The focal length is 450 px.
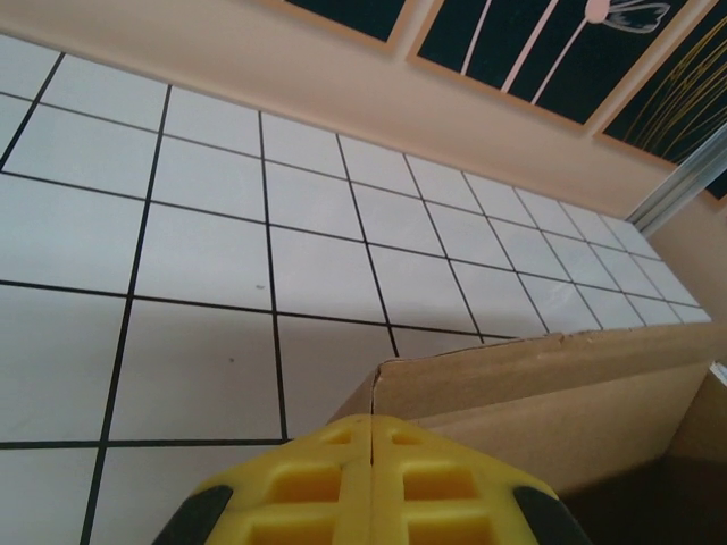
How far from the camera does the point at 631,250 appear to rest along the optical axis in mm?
734

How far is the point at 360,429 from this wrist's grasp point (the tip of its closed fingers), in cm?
1.2

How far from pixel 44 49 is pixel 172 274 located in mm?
304

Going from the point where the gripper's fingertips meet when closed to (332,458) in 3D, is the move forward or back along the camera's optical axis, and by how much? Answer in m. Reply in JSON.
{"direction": "back", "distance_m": 0.021}

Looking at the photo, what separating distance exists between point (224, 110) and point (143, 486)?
400mm

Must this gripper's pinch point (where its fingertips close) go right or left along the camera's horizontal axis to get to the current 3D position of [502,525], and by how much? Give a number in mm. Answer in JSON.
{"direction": "right", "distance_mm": 17}

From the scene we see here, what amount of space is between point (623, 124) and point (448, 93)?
31.2cm

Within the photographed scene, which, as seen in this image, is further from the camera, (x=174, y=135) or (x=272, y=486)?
(x=174, y=135)

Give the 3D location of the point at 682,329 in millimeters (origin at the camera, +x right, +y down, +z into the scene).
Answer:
(158, 27, 219)

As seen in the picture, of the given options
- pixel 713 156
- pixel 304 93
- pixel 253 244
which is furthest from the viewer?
pixel 713 156

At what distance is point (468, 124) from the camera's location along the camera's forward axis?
0.648 metres

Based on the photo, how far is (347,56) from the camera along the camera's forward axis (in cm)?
54.4

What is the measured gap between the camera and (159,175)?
0.389m

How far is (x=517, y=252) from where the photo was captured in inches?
22.30

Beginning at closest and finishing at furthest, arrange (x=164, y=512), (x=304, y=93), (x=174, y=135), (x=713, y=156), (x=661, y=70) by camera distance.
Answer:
(x=164, y=512) → (x=174, y=135) → (x=304, y=93) → (x=661, y=70) → (x=713, y=156)

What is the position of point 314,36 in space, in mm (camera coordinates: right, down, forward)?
(-55, -277, 520)

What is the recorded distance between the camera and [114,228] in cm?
33.1

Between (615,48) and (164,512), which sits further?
(615,48)

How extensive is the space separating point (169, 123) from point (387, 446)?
0.453 m

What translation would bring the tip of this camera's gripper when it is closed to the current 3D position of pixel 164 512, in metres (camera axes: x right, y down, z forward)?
(-0.102, 0.087, 0.132)

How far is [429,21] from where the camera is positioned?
53.2 centimetres

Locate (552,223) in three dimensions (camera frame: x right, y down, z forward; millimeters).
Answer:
(287, -78, 673)

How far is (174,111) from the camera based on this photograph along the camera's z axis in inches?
18.08

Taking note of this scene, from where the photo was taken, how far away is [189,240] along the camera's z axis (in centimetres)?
35.4

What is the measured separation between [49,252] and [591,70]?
67.8cm

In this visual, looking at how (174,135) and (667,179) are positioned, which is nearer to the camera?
(174,135)

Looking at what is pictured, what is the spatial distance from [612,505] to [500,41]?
528 millimetres
